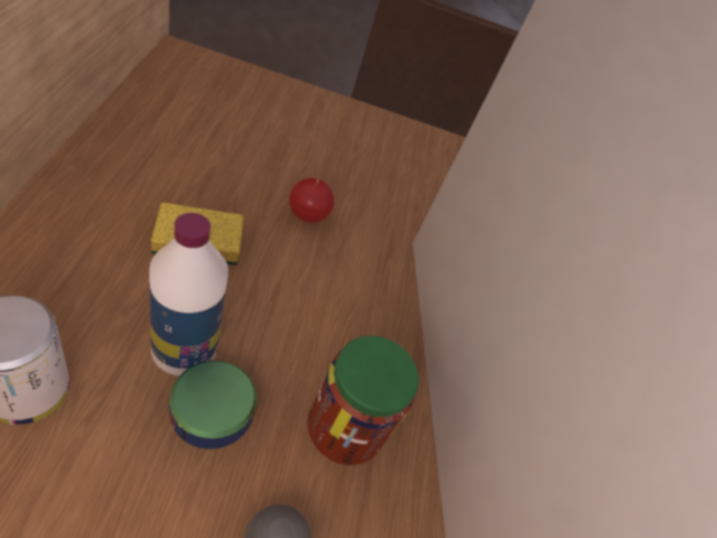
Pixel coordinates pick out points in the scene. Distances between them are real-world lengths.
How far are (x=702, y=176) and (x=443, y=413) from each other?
38.2cm

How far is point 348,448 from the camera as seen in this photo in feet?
1.789

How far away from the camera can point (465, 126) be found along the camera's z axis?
1835mm

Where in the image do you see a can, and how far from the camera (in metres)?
[212,404], 0.548 metres

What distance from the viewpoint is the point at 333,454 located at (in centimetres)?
56.3

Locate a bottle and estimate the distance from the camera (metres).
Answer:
(186, 296), 0.494 metres

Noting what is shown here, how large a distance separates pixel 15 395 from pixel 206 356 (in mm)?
175

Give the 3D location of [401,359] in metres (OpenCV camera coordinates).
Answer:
(0.041, 0.086, 0.531)

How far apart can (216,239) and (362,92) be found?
125.3 centimetres

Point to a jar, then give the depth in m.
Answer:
(362, 399), 0.492 m

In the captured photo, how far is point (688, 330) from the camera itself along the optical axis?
30.7cm

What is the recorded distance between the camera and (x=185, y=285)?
489 millimetres

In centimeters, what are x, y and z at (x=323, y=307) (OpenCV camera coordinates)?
(-4.5, 4.9, 70.4)

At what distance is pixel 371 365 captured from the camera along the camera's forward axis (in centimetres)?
51.7

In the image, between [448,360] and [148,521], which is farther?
[448,360]

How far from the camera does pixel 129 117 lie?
835 mm

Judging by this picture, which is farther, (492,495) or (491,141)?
(491,141)

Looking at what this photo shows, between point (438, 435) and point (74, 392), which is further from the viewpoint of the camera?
point (438, 435)

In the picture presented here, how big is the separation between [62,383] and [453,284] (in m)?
0.418

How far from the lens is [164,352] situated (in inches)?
22.29
